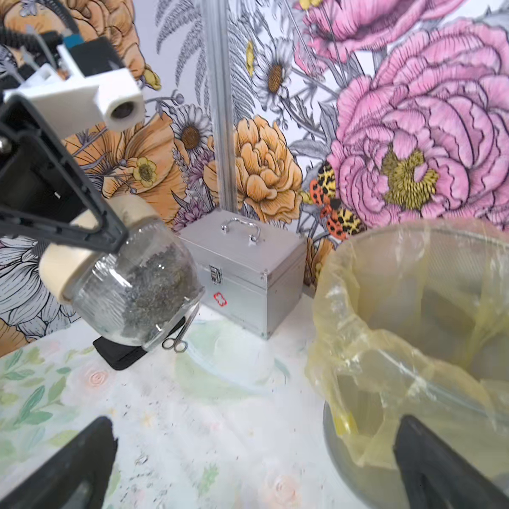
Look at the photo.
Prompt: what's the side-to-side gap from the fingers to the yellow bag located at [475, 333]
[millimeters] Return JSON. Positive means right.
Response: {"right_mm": 276}

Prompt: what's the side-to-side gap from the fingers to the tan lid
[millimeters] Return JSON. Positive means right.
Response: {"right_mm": -119}

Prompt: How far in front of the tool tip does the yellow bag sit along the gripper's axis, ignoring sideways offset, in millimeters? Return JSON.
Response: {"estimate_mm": 226}

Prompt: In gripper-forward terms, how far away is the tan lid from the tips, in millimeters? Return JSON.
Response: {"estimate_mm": 96}

